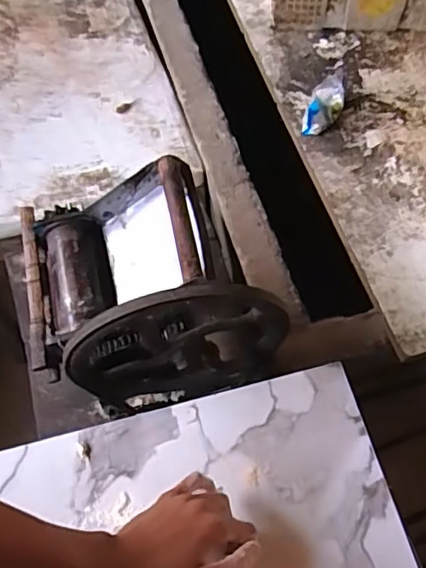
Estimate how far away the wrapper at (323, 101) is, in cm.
107.5
